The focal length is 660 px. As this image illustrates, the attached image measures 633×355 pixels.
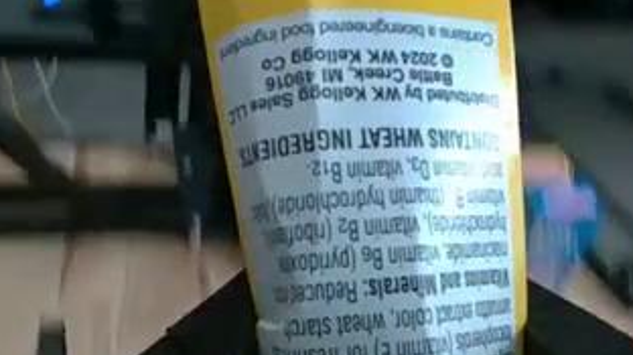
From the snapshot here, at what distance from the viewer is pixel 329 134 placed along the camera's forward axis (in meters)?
0.077

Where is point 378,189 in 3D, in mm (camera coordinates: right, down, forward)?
(7, 1, 76)

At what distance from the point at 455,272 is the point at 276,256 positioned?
2.1 cm

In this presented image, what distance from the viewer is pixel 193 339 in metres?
0.073

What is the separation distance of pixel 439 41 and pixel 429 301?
0.031m

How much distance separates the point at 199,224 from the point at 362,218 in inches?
23.29

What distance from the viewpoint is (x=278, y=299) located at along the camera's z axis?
7.7cm

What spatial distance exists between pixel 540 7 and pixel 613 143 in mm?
971

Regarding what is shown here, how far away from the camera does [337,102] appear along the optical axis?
0.077 meters

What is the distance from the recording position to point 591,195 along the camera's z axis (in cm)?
60.4

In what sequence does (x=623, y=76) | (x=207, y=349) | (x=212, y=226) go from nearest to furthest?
(x=207, y=349)
(x=212, y=226)
(x=623, y=76)

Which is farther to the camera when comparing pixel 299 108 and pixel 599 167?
pixel 599 167

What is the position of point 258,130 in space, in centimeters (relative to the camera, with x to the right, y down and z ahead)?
(-0.7, -0.6, 8.0)

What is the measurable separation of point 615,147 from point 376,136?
3295 millimetres

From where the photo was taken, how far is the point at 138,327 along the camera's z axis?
55.2cm

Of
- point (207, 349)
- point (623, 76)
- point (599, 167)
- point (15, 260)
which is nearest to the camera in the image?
point (207, 349)

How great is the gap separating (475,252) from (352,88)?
0.080 ft

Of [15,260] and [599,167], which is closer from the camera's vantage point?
[15,260]

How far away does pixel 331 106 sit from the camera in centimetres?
7.7

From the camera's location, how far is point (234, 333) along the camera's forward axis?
0.243 feet

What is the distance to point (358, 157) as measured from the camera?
7.7cm

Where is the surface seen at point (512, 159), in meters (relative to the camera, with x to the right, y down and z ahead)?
(0.024, -0.002, 0.082)
